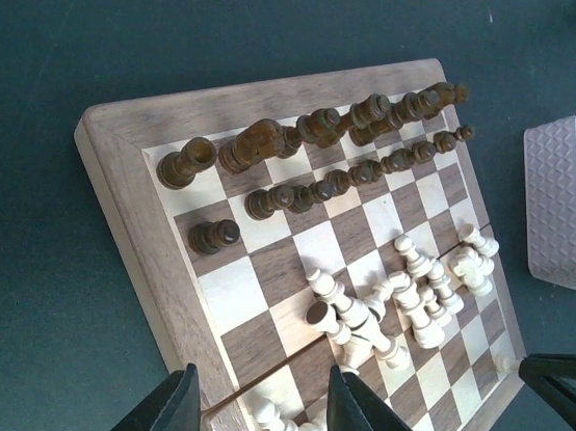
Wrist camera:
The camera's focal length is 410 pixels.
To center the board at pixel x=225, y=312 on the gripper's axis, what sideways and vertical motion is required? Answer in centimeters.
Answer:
Left 2.0 centimeters, then down 3.9 centimeters
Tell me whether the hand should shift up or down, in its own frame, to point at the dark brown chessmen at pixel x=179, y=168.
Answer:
Up
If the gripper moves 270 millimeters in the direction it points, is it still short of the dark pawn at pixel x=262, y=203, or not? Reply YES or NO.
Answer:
NO
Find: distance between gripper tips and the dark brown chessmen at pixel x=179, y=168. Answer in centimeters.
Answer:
Roughly 11.0 centimeters
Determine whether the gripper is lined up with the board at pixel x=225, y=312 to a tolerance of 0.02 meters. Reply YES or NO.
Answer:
NO
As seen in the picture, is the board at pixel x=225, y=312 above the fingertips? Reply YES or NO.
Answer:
YES
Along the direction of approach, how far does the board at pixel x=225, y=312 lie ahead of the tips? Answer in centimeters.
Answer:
Roughly 9.1 centimeters
